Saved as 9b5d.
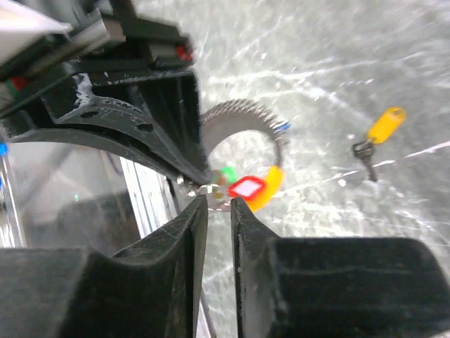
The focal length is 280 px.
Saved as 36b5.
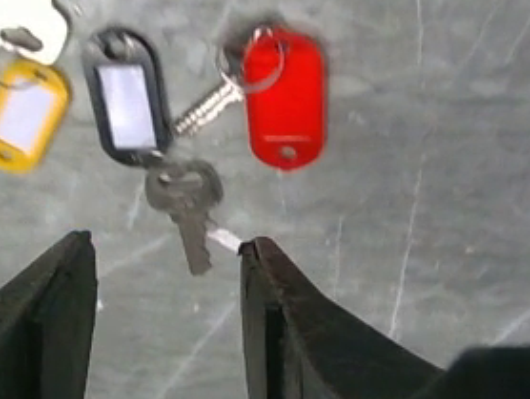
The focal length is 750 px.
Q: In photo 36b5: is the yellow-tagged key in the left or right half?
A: left
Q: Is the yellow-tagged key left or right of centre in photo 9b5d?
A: right
